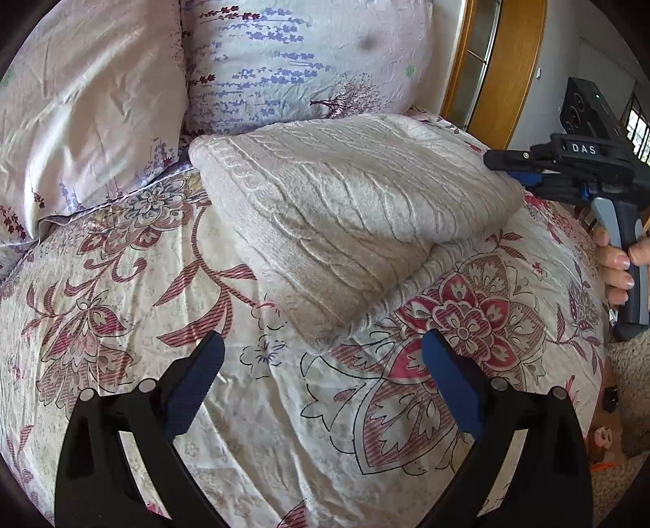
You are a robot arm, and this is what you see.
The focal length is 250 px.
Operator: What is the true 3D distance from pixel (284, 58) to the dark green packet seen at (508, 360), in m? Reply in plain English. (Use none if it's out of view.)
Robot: none
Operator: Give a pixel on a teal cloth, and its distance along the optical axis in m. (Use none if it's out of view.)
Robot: none
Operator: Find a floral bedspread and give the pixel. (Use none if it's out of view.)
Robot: (122, 325)
